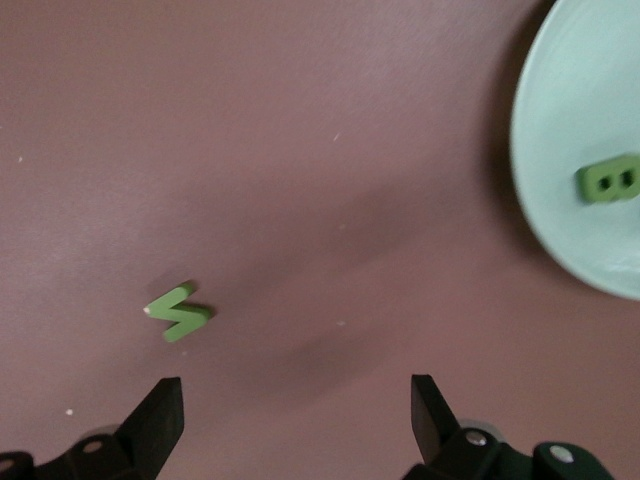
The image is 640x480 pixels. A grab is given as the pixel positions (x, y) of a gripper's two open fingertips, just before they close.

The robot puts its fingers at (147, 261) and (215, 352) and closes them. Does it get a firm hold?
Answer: Yes

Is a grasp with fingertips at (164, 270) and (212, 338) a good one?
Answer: Yes

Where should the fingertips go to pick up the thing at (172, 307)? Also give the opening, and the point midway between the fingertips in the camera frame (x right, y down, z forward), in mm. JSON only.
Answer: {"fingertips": [[131, 272], [223, 349]], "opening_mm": 76, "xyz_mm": [-92, 45, 248]}

